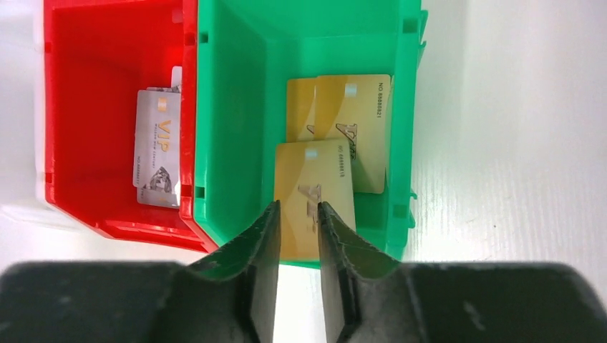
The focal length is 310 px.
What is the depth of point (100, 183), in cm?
24.4
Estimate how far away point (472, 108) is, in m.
0.208
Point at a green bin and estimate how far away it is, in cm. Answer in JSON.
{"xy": [236, 107], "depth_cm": 19.9}
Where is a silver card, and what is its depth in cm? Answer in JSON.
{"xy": [157, 146], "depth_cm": 26.4}
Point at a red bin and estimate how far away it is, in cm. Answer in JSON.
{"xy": [94, 107], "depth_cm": 23.4}
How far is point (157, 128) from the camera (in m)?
0.263
